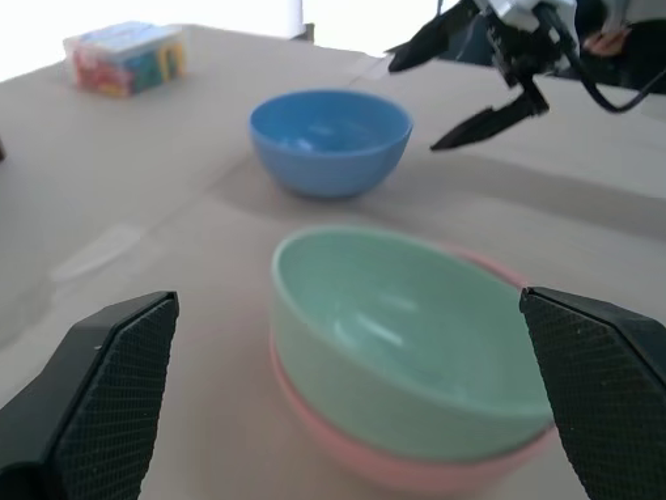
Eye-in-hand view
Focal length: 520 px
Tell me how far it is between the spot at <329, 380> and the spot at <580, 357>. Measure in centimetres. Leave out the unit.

12.0

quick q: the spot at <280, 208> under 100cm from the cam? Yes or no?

Yes

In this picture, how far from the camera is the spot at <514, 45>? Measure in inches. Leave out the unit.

14.4

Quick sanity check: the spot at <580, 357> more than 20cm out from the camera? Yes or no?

No

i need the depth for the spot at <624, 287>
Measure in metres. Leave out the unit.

0.333

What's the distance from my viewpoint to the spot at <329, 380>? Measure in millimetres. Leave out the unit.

192

